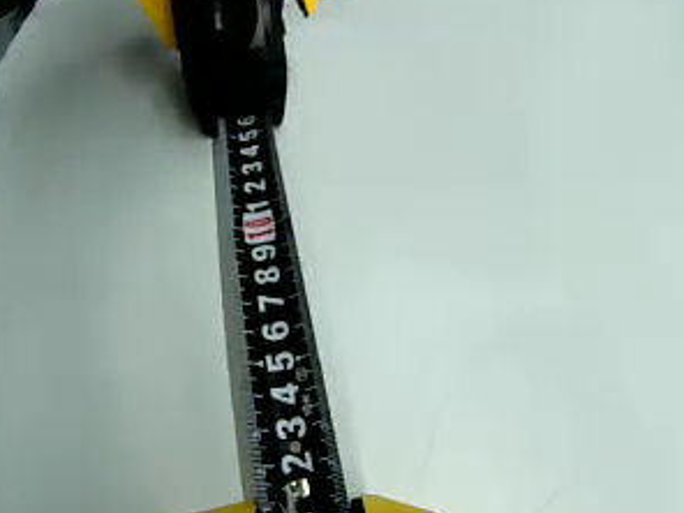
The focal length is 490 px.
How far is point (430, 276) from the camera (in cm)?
16.9
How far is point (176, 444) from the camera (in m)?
0.139
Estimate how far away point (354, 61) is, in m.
0.241
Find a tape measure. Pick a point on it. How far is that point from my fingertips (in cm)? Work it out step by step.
Where the fingertips would meet: at (322, 483), depth ≈ 12.5 cm
Tape measure: at (299, 493), depth ≈ 11.7 cm
Forward = object depth - fingertip depth = 11.7 - 12.5 = -0.8 cm
Right of the fingertips ≈ -0.6 cm
Down from the fingertips ≈ -0.2 cm
Distance = √(forward² + right² + down²) = √((-0.8)² + (-0.6)² + (-0.2)²) = 1.0 cm
